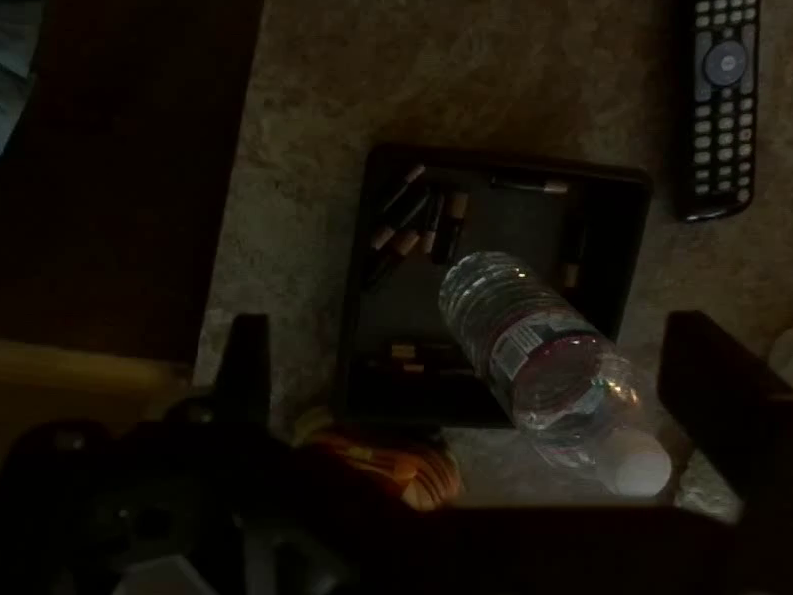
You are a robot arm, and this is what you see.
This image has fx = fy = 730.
I need the image direction: is the shallow black tray at (521,220) up or down from the bottle in this shot?

up

Is the bottle too wide for fingers limited to a 4 centimetres opening? Answer yes or no.

yes

To place the bottle at the horizontal centre of the image, should we move it left or right?

left

Which way, right or left, should the shallow black tray at (521,220) be shifted to be centred horizontally in the image?

left

